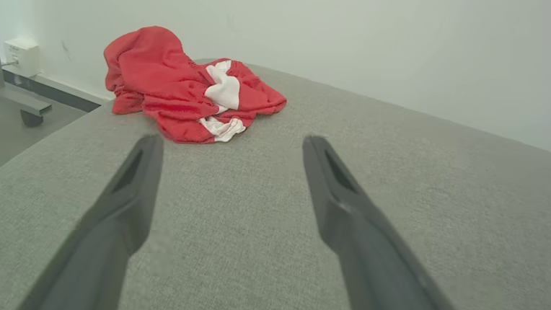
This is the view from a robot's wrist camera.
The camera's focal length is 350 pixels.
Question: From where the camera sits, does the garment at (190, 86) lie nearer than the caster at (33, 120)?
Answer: Yes

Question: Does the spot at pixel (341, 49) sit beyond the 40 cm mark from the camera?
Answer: Yes

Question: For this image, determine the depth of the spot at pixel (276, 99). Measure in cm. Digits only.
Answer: 43.5

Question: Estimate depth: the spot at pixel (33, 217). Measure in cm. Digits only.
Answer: 24.4

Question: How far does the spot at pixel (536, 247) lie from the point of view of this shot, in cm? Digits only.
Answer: 31.5

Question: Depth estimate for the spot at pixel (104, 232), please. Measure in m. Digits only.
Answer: 0.069

